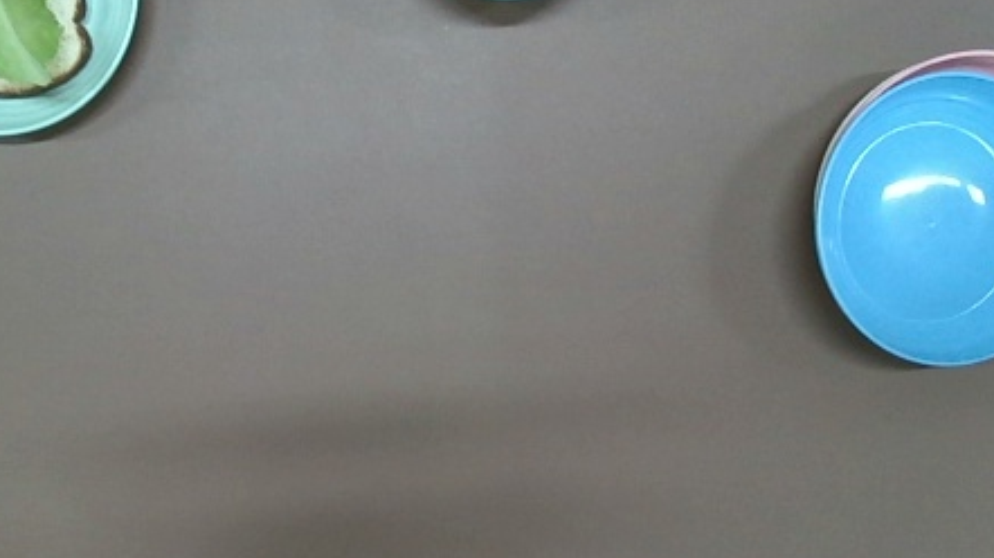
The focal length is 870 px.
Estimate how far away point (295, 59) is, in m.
0.596
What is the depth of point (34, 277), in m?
0.615
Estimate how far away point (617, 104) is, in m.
0.606
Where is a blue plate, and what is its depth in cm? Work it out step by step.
Pixel: (952, 192)
Edges: (951, 73), (951, 365)
Span in the image = 365 - 73 = 292 px
Physical span ≈ 20.3 cm
Depth = focal length * physical span / span in the image = 870 * 20.3 / 292 = 60.5 cm
